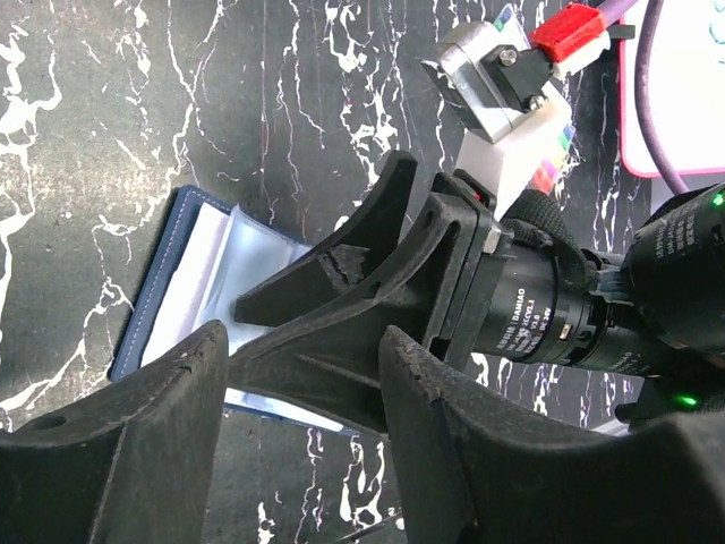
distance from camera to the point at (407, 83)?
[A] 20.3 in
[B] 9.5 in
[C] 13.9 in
C

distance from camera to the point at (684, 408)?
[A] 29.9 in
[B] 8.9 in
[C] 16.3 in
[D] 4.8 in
B

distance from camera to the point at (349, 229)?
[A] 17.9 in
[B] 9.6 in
B

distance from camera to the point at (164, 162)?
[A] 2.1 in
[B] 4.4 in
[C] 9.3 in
C

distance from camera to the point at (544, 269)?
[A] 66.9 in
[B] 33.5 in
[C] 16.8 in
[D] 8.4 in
D

